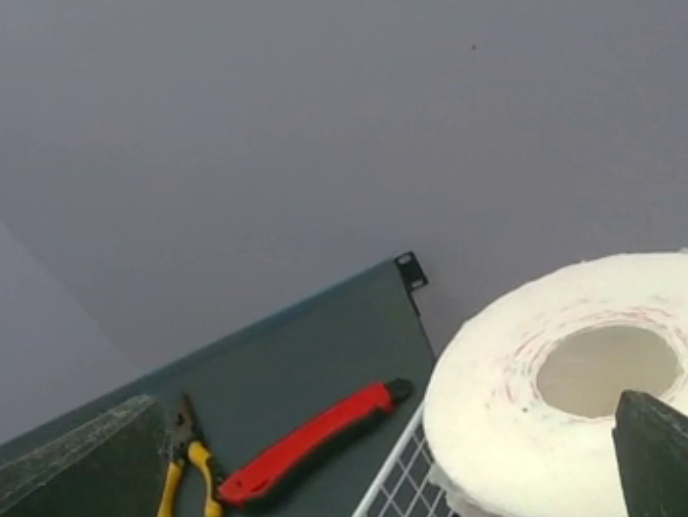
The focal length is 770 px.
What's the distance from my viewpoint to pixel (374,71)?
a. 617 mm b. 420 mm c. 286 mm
a. 617 mm
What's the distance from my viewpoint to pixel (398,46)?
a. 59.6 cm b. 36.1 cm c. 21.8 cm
a. 59.6 cm
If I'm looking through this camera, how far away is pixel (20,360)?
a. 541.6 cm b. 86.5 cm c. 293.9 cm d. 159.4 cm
b. 86.5 cm
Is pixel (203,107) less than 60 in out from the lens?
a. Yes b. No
a. Yes
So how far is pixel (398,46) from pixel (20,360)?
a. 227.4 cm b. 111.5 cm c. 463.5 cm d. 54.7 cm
d. 54.7 cm
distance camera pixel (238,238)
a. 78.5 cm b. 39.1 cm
a. 78.5 cm
